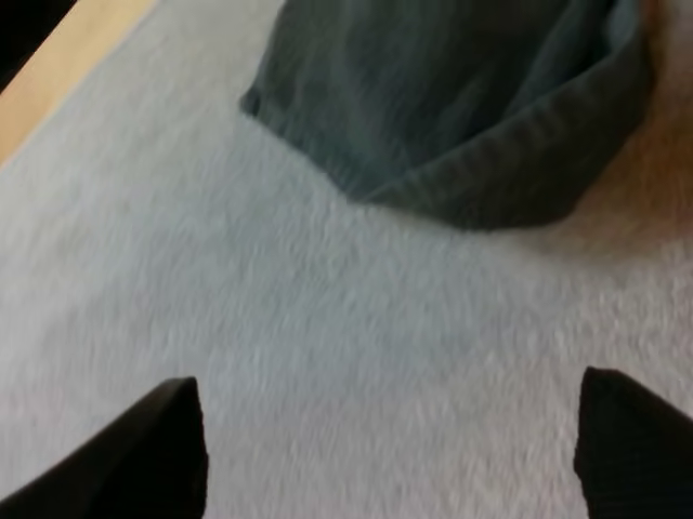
In this photo, of the spot at (471, 423) and the spot at (74, 132), the one closer to the camera is the spot at (471, 423).
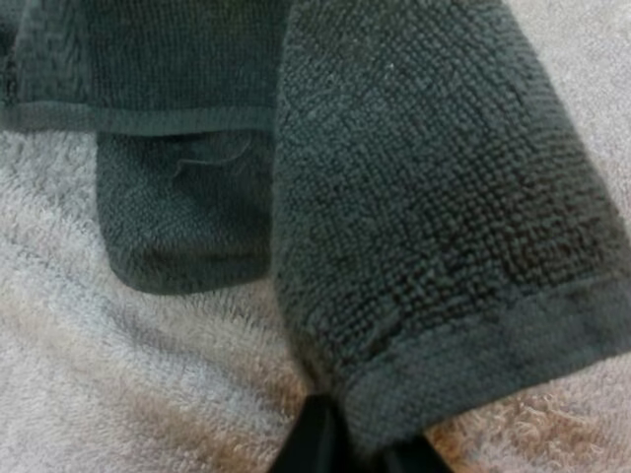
In this photo, of the spot at (332, 339) and the spot at (157, 114), the one closer to the camera is the spot at (332, 339).
